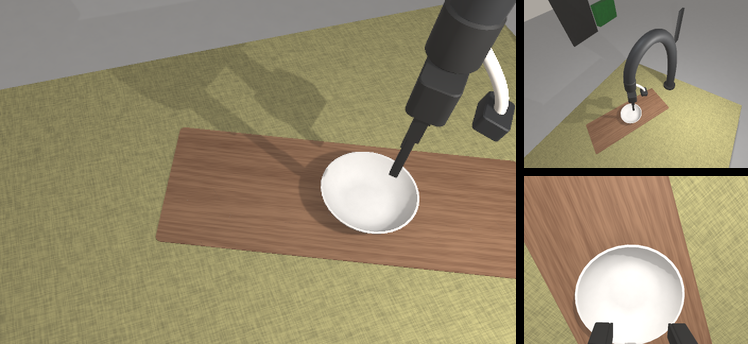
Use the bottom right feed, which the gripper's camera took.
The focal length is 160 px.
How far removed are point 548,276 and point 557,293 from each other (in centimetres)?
2.8

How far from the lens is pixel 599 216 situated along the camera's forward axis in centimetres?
21.0

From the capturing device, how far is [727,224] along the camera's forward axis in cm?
23.0

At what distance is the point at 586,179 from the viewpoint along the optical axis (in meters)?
0.199

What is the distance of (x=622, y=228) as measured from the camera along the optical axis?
0.710ft

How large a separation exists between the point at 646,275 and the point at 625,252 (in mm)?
51

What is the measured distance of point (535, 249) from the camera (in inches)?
8.32

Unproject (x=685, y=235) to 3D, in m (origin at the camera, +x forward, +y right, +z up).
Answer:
(0.228, 0.071, 0.034)

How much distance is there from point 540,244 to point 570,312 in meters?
0.111

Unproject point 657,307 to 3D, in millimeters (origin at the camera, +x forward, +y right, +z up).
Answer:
(235, 33, -72)

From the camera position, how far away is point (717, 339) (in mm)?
272

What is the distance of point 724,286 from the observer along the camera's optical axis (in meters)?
0.251

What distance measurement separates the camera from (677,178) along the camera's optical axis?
0.691ft

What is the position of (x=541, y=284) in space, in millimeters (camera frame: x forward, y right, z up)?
(224, -140, -37)

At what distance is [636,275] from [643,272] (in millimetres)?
11

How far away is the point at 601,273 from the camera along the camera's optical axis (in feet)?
0.711
